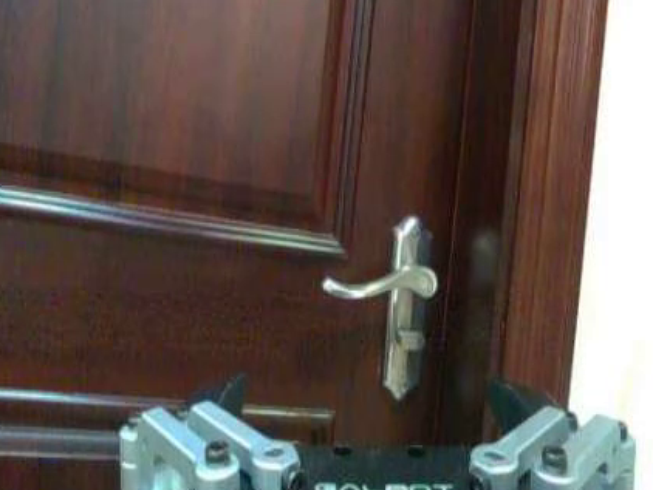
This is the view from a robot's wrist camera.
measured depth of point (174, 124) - 0.499 m
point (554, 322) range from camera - 0.460 m
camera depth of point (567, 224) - 0.458 m
